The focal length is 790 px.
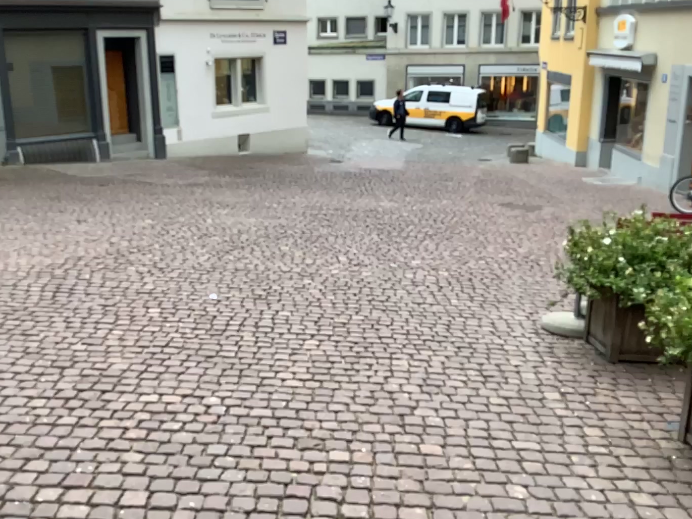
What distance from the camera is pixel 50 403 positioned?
364 cm

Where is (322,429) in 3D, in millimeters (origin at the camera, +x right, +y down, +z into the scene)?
(-107, 770, 3572)

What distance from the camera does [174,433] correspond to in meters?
3.42

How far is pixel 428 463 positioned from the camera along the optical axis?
130 inches

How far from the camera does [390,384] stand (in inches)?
166

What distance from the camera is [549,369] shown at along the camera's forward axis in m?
4.61

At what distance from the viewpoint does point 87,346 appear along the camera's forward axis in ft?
14.7

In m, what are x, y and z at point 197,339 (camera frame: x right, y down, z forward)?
(-0.90, 0.49, 4.77)

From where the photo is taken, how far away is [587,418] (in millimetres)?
3893

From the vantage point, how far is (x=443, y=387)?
13.8 feet

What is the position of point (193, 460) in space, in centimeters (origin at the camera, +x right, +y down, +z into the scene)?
(-62, 82, 319)

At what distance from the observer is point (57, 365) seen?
414 centimetres
